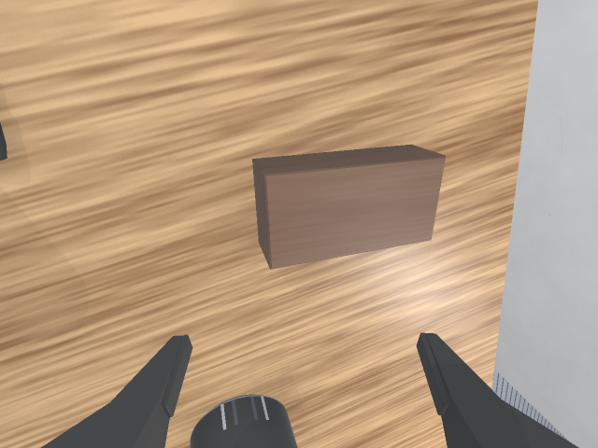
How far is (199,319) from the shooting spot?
0.207 meters

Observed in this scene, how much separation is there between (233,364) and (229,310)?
4.7cm

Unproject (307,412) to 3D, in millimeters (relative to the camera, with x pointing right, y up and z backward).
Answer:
(7, -156, -276)

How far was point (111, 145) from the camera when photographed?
6.04 inches

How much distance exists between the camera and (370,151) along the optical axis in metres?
0.185

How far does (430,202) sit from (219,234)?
119mm

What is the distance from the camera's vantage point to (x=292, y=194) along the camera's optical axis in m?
0.156

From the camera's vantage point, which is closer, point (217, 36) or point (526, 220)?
point (217, 36)

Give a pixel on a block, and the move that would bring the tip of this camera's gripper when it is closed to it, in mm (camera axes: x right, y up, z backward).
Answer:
[345, 202], offset (21, 51, -52)

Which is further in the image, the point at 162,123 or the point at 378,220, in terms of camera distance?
the point at 378,220

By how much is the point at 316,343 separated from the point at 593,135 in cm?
35.4

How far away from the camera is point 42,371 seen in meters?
0.189

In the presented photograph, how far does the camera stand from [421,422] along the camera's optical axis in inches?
13.31

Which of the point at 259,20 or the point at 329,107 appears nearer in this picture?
the point at 259,20

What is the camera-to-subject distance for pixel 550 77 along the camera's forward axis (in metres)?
0.364

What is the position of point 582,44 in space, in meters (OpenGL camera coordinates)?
(0.278, 0.176, -0.326)

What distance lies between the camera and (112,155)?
15.5cm

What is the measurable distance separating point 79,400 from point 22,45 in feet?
0.642
